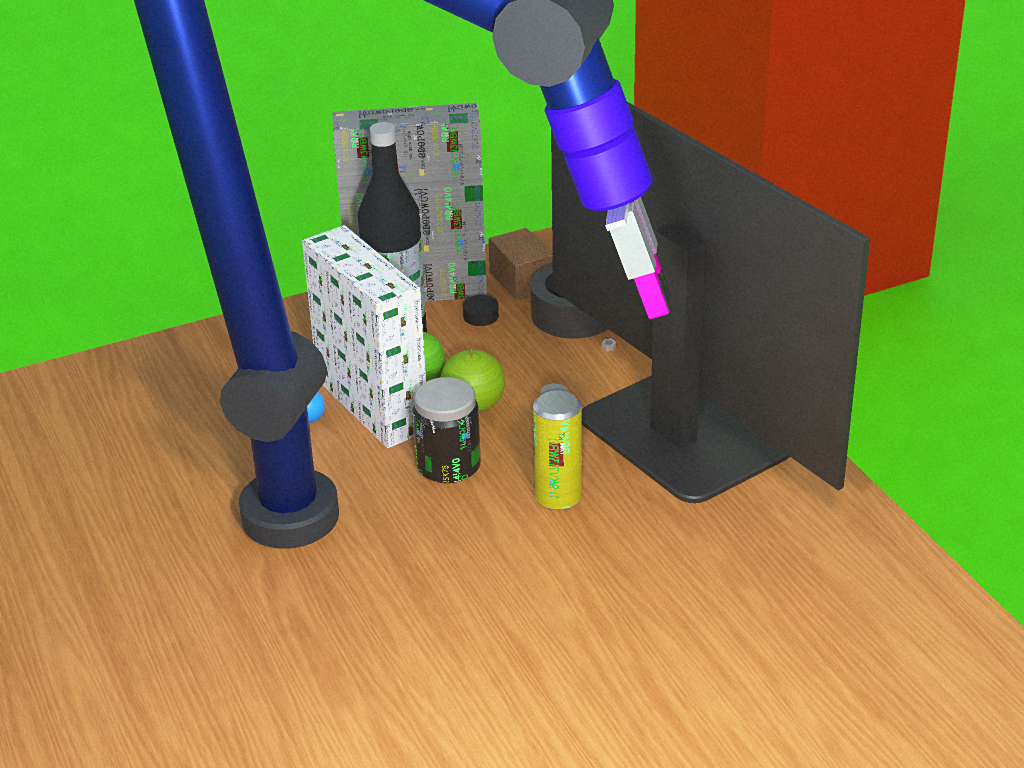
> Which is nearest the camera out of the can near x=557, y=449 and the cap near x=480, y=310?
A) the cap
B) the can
B
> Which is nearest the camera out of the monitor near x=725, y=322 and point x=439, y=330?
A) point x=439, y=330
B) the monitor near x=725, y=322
B
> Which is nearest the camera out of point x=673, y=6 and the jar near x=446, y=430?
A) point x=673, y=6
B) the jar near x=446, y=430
B
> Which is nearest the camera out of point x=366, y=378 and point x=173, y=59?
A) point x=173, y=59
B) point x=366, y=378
A
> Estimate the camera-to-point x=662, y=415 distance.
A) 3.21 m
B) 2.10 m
B
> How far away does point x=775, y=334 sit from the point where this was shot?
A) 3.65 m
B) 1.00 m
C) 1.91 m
C
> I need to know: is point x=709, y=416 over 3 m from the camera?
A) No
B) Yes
A
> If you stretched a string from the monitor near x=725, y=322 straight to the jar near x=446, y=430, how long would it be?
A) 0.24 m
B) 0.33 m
B
